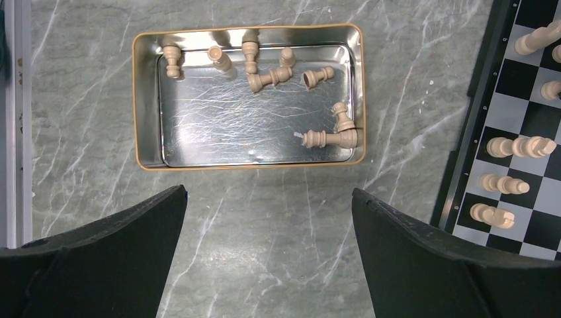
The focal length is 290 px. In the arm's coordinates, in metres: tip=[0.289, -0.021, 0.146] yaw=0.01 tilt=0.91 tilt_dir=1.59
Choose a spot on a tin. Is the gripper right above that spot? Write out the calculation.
Tin: pixel (147, 99)
Where the gripper would land: (276, 181)
Error right in the picture ≈ -0.117 m
Error up in the picture ≈ 0.074 m
Picture right, in the arm's axes = (cos(yaw), sin(yaw)) = (cos(0.01), sin(0.01)) = (1.000, 0.010)
Picture up, in the arm's axes = (-sin(yaw), cos(yaw)) = (-0.010, 1.000)
Move = error right · picture right + error up · picture up = -0.117 · (1.000, 0.010) + 0.074 · (-0.010, 1.000) = (-0.118, 0.073) m
New position = tip + move = (0.289, -0.021) + (-0.118, 0.073) = (0.171, 0.052) m
Distance to move = √((-0.118)² + 0.073²) = 0.139 m
Lined up (within 0.02 m)? 0.139 ≥ 0.02, so no
